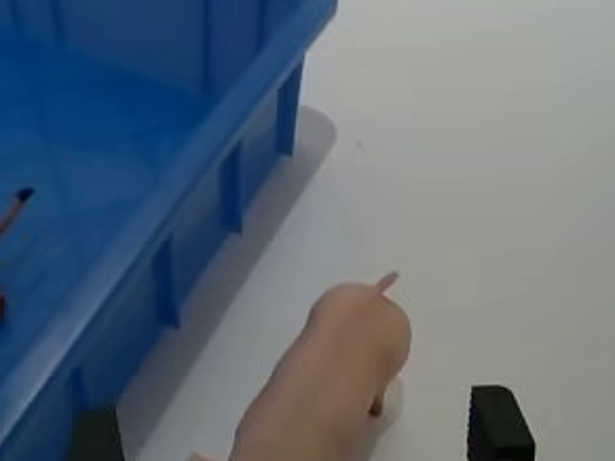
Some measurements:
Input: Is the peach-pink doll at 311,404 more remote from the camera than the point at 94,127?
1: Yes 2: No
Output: 2
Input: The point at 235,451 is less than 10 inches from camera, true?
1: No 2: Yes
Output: 2
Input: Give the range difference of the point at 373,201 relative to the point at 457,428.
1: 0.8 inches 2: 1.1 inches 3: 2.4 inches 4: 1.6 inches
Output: 3
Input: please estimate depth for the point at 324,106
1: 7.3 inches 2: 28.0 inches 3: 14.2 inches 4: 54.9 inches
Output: 3
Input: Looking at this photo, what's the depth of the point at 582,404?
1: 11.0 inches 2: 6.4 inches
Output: 1
